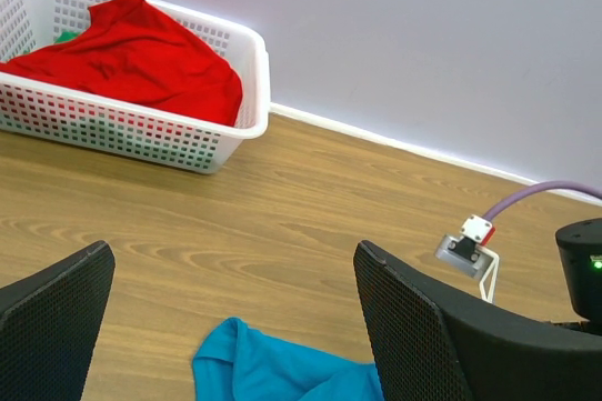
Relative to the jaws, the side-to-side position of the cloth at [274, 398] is 2.9 centimetres right.
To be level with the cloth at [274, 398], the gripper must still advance 2.9 centimetres.
